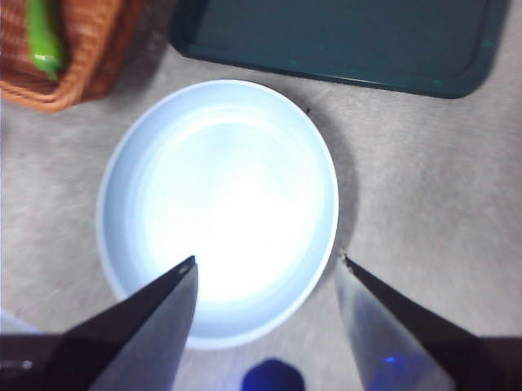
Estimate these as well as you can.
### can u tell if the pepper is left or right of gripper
Left.

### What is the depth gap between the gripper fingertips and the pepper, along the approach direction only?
Around 25.3 cm.

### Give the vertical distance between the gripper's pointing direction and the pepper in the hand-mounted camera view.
7.8 cm up.

